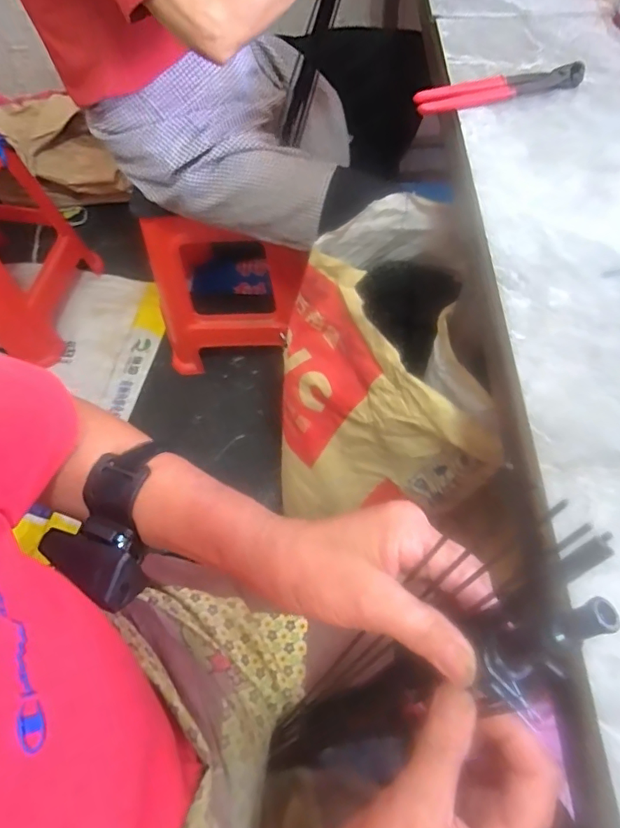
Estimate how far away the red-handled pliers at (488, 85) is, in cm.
59.9
